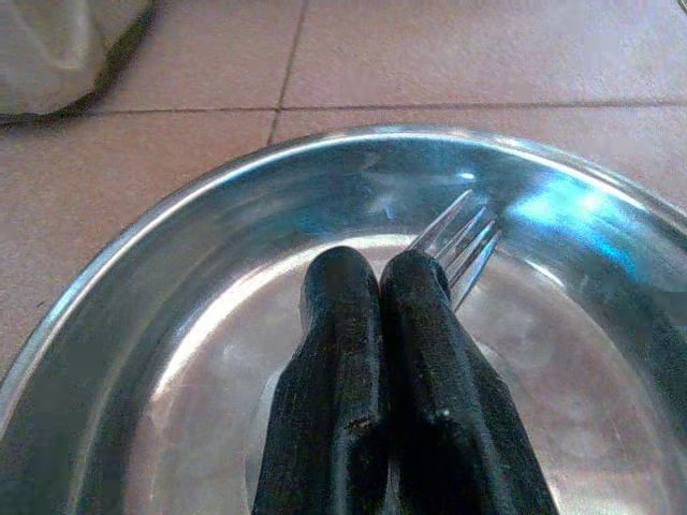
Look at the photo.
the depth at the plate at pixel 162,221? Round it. 13 centimetres
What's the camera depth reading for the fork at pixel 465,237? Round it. 14 centimetres
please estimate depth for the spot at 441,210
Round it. 14 centimetres
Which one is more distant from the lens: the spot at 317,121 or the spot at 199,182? the spot at 317,121
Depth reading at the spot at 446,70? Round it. 19 centimetres
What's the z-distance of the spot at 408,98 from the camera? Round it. 19 centimetres
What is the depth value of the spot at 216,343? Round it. 13 centimetres
